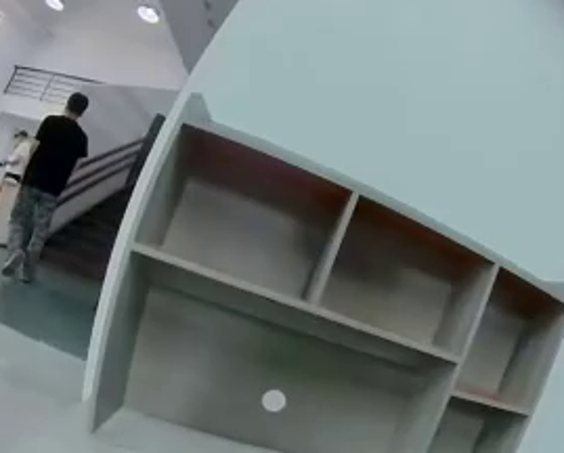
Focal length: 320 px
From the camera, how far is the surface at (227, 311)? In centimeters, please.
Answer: 63.4cm
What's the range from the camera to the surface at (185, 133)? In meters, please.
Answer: 0.567m
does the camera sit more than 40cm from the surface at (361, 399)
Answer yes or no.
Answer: yes
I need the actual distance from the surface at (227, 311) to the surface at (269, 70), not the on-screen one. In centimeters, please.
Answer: 50.6cm
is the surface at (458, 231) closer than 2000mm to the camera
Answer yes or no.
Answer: yes
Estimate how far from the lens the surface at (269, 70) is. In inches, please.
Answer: 27.6in
